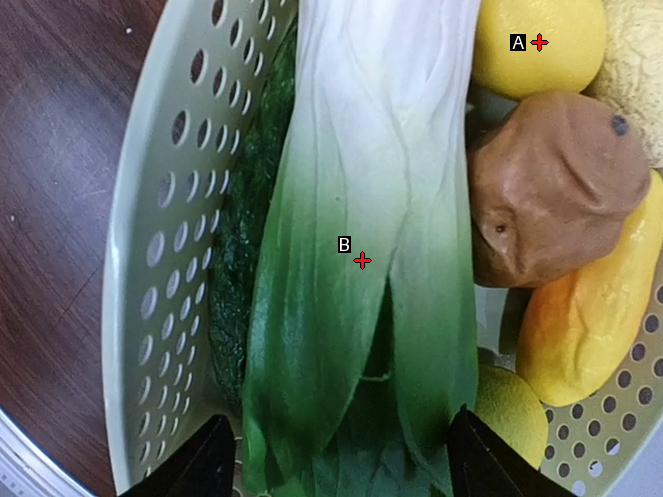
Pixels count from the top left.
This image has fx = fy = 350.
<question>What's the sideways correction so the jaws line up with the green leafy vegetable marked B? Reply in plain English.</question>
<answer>The TCP must translate sideways to align with the green leafy vegetable marked B, by 4 millimetres to the right.</answer>
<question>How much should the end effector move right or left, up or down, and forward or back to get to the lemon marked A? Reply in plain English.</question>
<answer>Along the gripper's own axes, the lemon marked A is offset from the fingertips by 65 millimetres to the right, 113 millimetres up and 45 millimetres forward.</answer>
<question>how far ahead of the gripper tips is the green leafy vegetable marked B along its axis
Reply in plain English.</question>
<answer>Only counting the approach direction, the green leafy vegetable marked B is forward of the fingertip plane by 6 millimetres.</answer>
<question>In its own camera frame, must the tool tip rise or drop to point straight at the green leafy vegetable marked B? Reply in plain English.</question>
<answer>For pointing at the green leafy vegetable marked B, the required shift in the wrist image is up.</answer>
